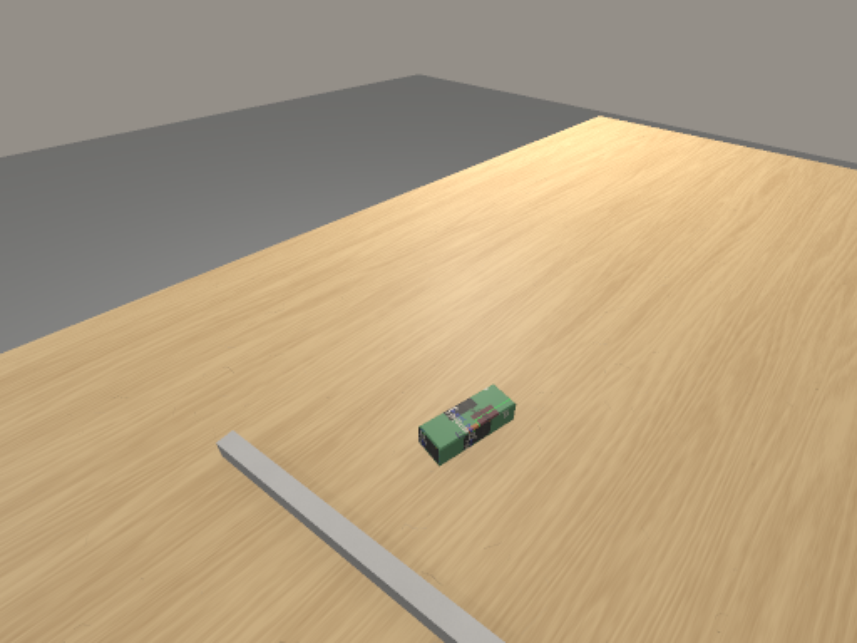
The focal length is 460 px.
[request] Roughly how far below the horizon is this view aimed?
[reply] 39 degrees
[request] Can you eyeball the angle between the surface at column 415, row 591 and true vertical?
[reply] 89 degrees
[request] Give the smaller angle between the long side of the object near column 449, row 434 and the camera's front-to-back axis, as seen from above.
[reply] 54 degrees
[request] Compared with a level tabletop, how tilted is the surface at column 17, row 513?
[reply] 0 degrees
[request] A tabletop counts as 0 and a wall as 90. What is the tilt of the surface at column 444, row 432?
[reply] 1 degree
